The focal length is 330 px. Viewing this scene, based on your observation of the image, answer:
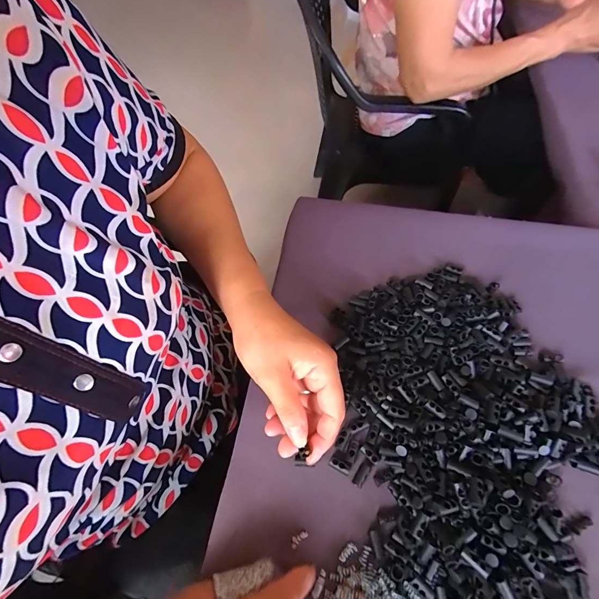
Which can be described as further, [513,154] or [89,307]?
[513,154]

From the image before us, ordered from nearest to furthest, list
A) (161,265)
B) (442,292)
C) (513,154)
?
(161,265) < (442,292) < (513,154)

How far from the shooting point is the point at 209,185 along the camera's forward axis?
0.345 meters

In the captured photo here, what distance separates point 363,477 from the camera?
0.274m

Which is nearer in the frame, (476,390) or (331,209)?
(476,390)

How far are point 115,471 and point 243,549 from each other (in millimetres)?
118

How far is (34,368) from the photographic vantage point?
180mm

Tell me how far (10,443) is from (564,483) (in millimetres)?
393

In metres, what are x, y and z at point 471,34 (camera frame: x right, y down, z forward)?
(0.296, -0.456, 0.572)

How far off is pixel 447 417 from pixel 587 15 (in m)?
0.660

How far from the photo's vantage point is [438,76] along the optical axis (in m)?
0.506

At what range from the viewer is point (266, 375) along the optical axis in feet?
0.816

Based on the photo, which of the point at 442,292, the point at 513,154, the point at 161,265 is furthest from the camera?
the point at 513,154

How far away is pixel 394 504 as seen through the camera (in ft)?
0.888

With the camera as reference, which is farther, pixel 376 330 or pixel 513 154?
pixel 513 154

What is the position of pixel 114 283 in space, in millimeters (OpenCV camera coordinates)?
(-121, -11, 211)

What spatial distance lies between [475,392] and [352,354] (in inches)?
4.37

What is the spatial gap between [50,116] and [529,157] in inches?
26.93

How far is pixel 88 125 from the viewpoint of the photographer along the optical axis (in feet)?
0.604

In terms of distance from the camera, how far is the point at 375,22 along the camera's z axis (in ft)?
1.913

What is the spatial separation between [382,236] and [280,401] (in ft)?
0.774

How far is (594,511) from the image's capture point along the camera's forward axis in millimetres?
269

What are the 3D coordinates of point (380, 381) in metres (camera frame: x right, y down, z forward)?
(0.076, 0.077, 0.311)
